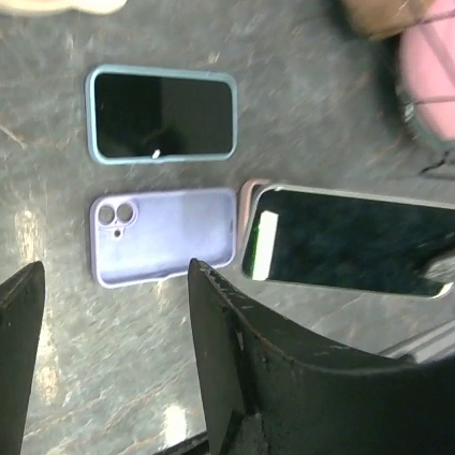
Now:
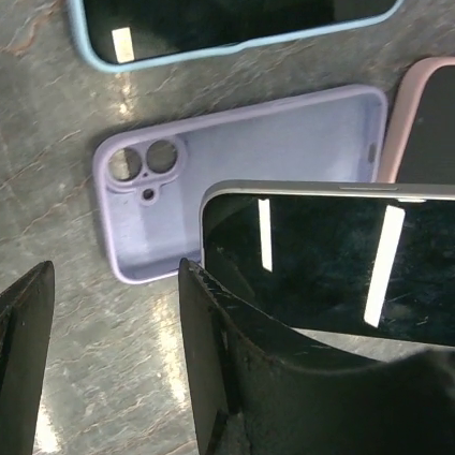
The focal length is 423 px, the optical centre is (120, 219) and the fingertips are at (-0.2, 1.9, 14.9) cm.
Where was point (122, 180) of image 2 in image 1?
[104, 224]
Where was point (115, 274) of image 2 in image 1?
[98, 281]
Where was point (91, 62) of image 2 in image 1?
[95, 156]
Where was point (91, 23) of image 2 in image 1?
[98, 138]
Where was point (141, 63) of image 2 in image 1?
[118, 160]
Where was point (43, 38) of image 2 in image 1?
[73, 144]
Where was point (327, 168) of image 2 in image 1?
[210, 233]
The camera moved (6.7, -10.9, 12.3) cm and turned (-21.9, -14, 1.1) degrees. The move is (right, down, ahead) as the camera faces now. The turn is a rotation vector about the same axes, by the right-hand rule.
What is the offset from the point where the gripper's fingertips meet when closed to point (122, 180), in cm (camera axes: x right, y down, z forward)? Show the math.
Match in image 1: (104, 224)
Lens distortion: small
Without the rotation = (104, 224) rotated by (21.9, 14, -1.1) degrees = (211, 51)
Parallax in y = 51 - 180 = -129 px
Pixels from centre = 51 - 219 = -168 px
Depth = (focal length * move down - pixels from centre * move ahead) / parallax = (423 * (-10.9) - (-168) * 12.3) / (-129) = (-4610.7 - (-2066.4)) / (-129) = -2544.3 / (-129) = 19.7 cm
Right of the camera = (x - centre x) * depth / focal length = (122 - 120) * 19.7 / 423 = 0.1 cm
Down from the camera = (y - centre y) * depth / focal length = (180 - 219) * 19.7 / 423 = -1.8 cm
Offset = (right, down, depth) - fingertips = (0.1, -1.8, 19.7) - (-0.2, 1.9, 14.9) = (0.3, -3.7, 4.8) cm
Between the fingers? no
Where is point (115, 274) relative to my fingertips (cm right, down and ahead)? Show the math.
Match in image 1: (98, 281)
Lens distortion: small
Without the rotation = (98, 281) rotated by (21.9, 14, -1.1) degrees = (204, 115)
Parallax in y = 115 - 274 = -159 px
Pixels from centre = 115 - 219 = -104 px
Depth = (focal length * move down - pixels from centre * move ahead) / parallax = (423 * (-10.9) - (-104) * 12.3) / (-159) = (-4610.7 - (-1279.2)) / (-159) = -3331.5 / (-159) = 21.0 cm
Right of the camera = (x - centre x) * depth / focal length = (115 - 120) * 21.0 / 423 = -0.2 cm
Down from the camera = (y - centre y) * depth / focal length = (274 - 219) * 21.0 / 423 = 2.7 cm
Offset = (right, down, depth) - fingertips = (-0.2, 2.7, 21.0) - (-0.2, 1.9, 14.9) = (0.0, 0.8, 6.1) cm
Between the fingers? no
